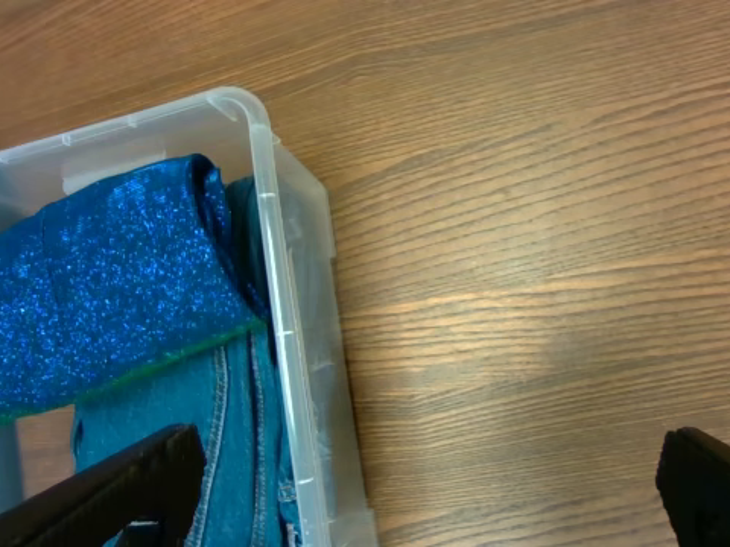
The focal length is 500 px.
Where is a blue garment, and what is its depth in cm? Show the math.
Location: (102, 289)
Edge pixels: (50, 203), (115, 382)
Apparent size = sqrt((115 - 50)**2 + (382 - 203)**2) = 190 px
True size ~ 12.7 cm
Distance from the camera = focal length * true size / apparent size = 500 * 12.7 / 190 = 33.4 cm
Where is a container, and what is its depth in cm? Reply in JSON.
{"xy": [11, 181], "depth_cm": 35.0}
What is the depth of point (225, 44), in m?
0.461
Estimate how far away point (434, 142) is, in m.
0.411
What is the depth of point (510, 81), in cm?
40.2
